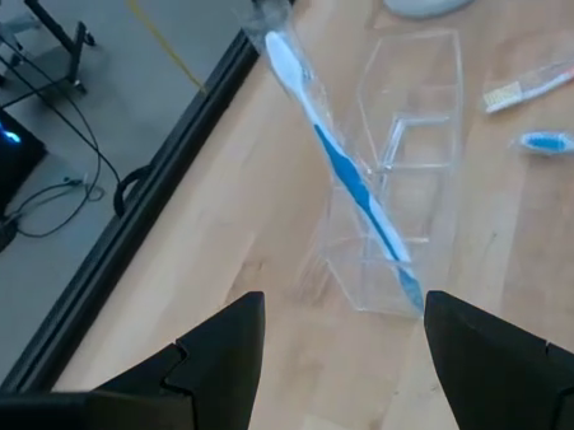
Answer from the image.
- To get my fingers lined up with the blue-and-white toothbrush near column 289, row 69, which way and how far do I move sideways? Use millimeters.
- 19mm left
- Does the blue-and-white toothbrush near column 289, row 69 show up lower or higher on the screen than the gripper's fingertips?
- Higher
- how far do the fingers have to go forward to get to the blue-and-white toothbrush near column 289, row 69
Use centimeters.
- 13.4cm
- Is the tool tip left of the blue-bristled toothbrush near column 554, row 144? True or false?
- True
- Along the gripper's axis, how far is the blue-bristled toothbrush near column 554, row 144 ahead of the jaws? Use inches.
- 7.7in
